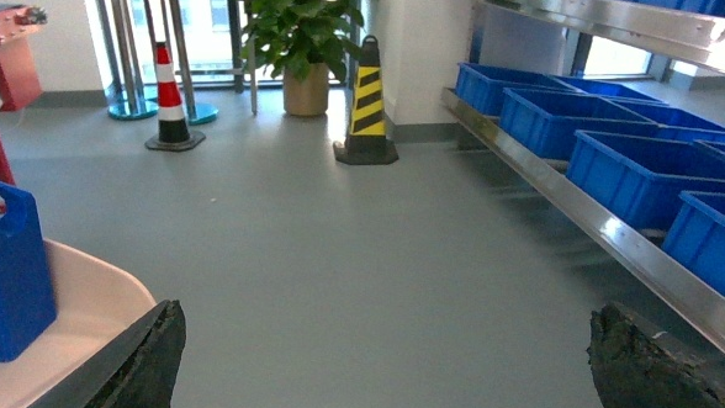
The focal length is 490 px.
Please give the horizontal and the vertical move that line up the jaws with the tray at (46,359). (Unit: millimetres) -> left: 162 mm, down: 125 mm
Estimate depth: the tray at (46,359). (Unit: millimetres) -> 252 mm
